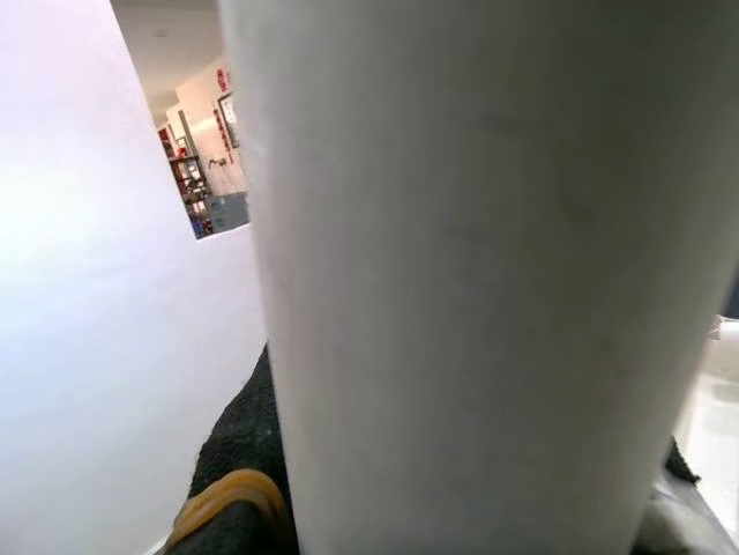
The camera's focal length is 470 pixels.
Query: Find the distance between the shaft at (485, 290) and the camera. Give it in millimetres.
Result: 47
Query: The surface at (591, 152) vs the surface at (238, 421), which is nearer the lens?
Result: surface at (591, 152)
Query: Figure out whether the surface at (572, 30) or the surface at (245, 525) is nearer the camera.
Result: surface at (572, 30)
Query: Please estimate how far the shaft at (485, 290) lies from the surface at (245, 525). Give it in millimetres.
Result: 44
